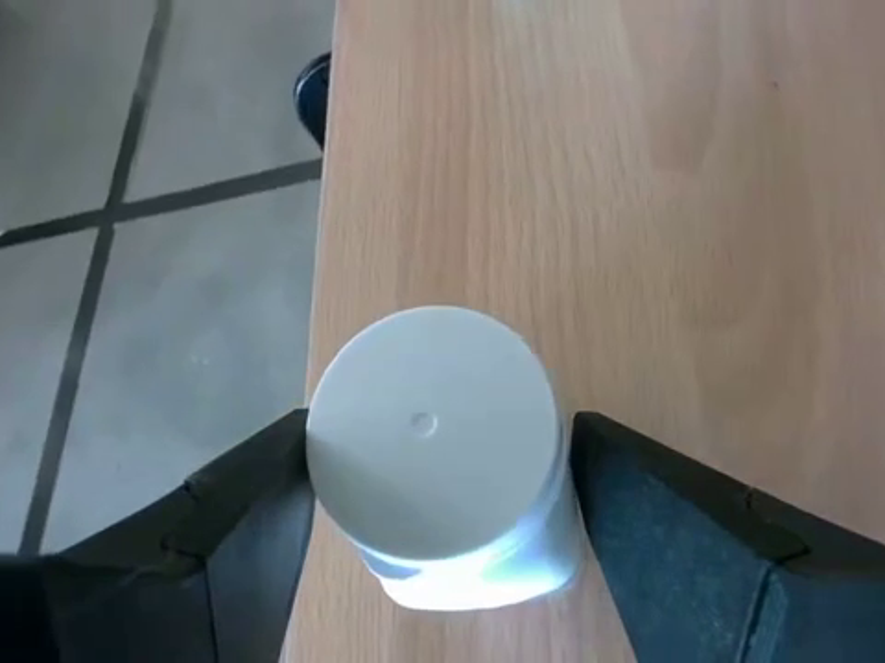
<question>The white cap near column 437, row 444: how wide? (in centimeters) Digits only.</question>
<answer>3.7</answer>
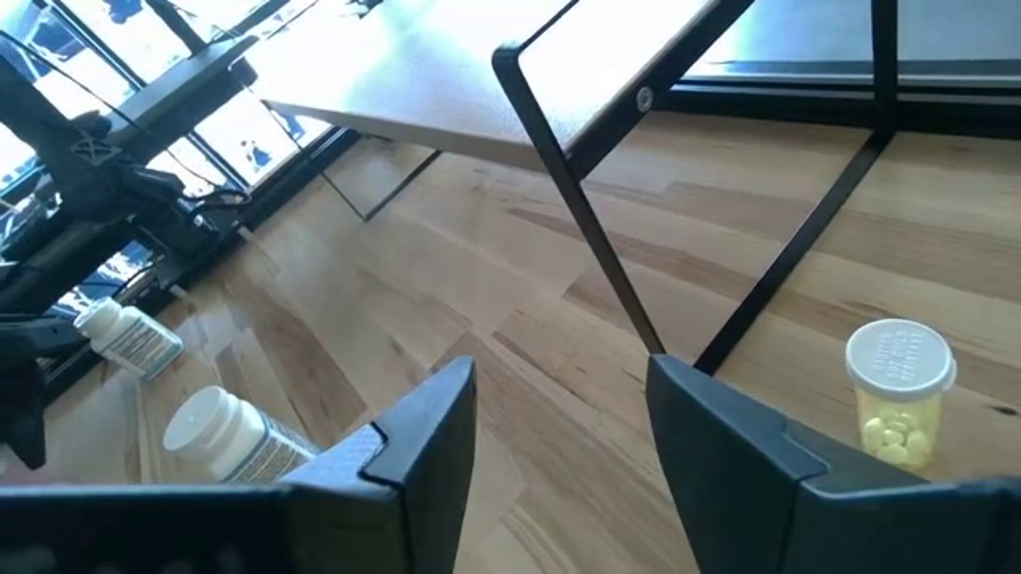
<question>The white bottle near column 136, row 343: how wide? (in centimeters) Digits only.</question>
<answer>5.2</answer>
